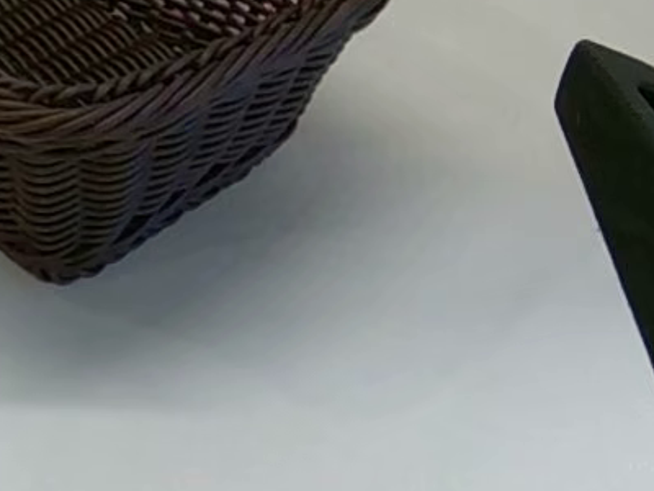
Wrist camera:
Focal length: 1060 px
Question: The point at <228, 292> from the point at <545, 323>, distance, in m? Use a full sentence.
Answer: Taking depth into account, the point at <228, 292> and the point at <545, 323> are 0.106 meters apart.

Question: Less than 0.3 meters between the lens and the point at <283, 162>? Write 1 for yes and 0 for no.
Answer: 0

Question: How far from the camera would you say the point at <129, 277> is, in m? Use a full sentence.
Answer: The distance from the camera to the point at <129, 277> is 0.373 meters.

